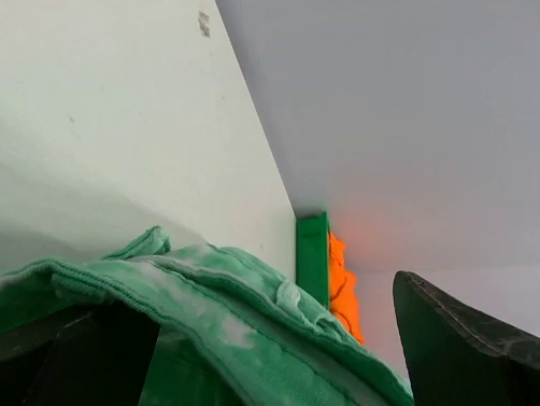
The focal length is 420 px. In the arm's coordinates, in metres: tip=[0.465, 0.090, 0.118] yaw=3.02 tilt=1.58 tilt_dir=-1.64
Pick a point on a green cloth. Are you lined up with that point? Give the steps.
Green cloth: pixel (263, 395)
Where the gripper would land if lowered vertically: (239, 283)
Error right in the picture ≈ 0.009 m
Error up in the picture ≈ -0.037 m
Picture right, in the arm's axes = (cos(yaw), sin(yaw)) = (cos(3.02), sin(3.02)) = (-0.993, 0.121)
Picture up, in the arm's axes = (-sin(yaw), cos(yaw)) = (-0.121, -0.993)
Move = error right · picture right + error up · picture up = 0.009 · (-0.993, 0.121) + (-0.037) · (-0.121, -0.993) = (-0.004, 0.038) m
Target = tip + move = (0.465, 0.090) + (-0.004, 0.038) = (0.461, 0.128) m
Distance to move = √((-0.004)² + 0.038²) = 0.038 m
Lined up (within 0.02 m)? 0.038 ≥ 0.02, so no
